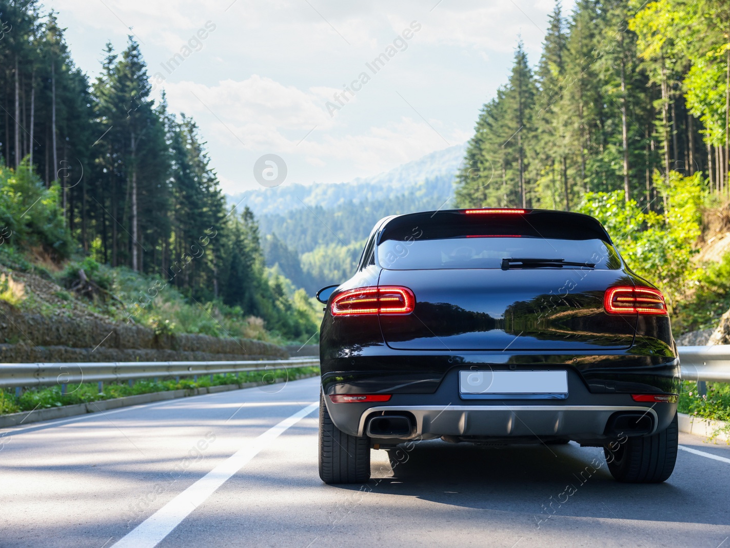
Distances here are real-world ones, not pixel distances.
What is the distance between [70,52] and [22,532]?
67.5 metres

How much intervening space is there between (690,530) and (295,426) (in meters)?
5.31

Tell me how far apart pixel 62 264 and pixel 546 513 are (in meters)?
29.3

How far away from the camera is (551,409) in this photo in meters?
4.04

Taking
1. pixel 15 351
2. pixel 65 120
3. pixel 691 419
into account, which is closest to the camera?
pixel 691 419

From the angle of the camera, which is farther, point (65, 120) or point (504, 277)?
point (65, 120)

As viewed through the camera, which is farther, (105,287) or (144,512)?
(105,287)

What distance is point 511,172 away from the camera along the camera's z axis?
70.0 metres

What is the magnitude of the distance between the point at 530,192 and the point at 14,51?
43.9 metres

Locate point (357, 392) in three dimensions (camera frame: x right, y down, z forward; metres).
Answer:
(-0.04, 0.67, 4.17)

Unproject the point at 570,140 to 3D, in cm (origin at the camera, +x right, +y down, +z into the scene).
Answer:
(1555, -1004, 5526)

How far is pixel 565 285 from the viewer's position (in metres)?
4.24

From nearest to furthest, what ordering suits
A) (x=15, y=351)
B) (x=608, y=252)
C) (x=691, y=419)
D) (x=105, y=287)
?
(x=608, y=252) → (x=691, y=419) → (x=15, y=351) → (x=105, y=287)

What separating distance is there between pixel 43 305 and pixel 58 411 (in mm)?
7783

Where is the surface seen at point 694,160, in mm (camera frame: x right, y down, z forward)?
(23895, -8212, 52850)

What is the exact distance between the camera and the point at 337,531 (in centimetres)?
356

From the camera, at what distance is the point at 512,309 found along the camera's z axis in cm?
417

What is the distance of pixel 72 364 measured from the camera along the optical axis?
36.9 ft

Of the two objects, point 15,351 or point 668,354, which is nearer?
point 668,354

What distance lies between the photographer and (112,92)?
56.6 m

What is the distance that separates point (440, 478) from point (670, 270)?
1358cm

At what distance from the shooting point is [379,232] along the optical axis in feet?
16.0

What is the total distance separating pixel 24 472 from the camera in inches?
209
